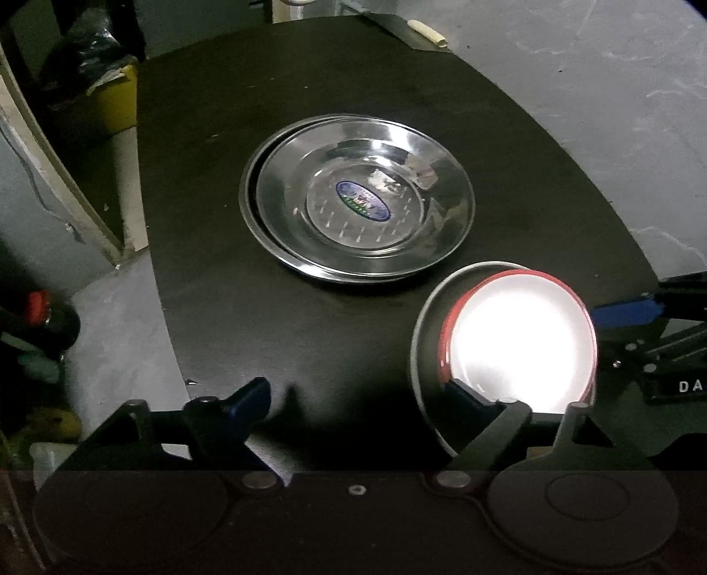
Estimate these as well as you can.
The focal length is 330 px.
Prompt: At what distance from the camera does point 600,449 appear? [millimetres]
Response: roughly 61 millimetres

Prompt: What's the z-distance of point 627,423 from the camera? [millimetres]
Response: roughly 213 millimetres

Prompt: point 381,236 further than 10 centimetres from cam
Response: yes

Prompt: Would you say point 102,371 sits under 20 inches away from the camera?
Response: no

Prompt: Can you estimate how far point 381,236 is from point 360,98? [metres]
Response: roughly 0.200 metres

